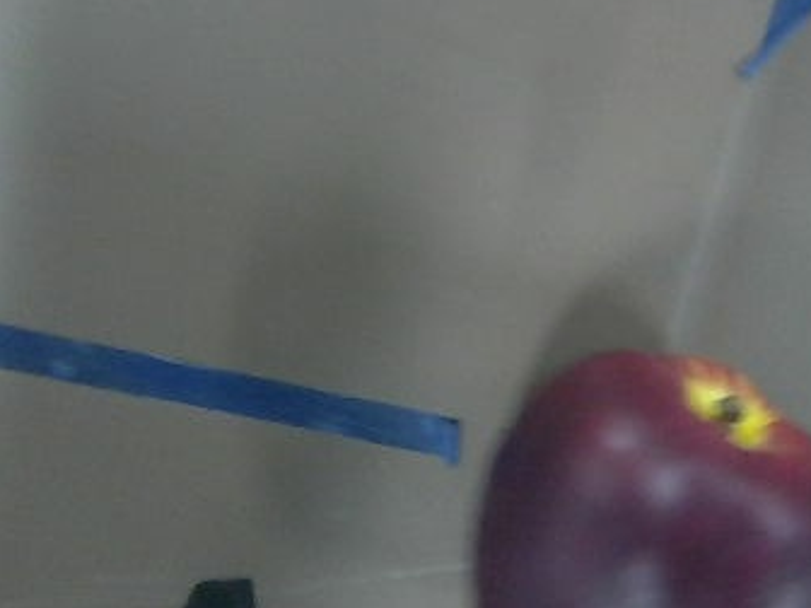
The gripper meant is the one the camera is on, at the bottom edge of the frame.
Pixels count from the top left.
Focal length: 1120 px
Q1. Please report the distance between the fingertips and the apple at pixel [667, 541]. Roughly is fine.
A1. 0.04 m

